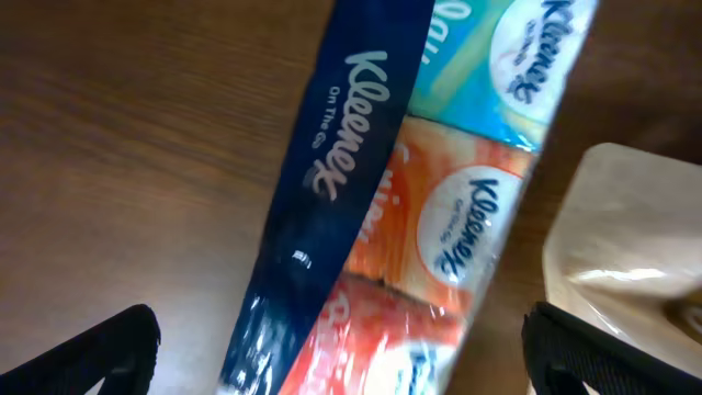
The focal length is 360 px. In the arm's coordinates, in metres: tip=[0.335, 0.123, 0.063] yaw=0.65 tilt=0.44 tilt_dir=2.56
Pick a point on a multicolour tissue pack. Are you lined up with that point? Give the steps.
Multicolour tissue pack: pixel (437, 82)
Where the gripper would land: (355, 307)
Error right in the image ~ 0.022 m
Error up in the image ~ 0.066 m
Image right, in the arm's axes = (cos(yaw), sin(yaw)) = (cos(0.65), sin(0.65)) = (0.796, 0.605)
Image up, in the arm's axes = (-sin(yaw), cos(yaw)) = (-0.605, 0.796)
Move = error right * image right + error up * image up = 0.022 * (0.796, 0.605) + 0.066 * (-0.605, 0.796) = (-0.022, 0.066) m
Target = tip + move = (0.335, 0.123) + (-0.022, 0.066) = (0.313, 0.189) m
Distance to move = sqrt((-0.022)**2 + 0.066**2) = 0.070 m
Lined up (within 0.02 m)? 0.070 >= 0.02, so no
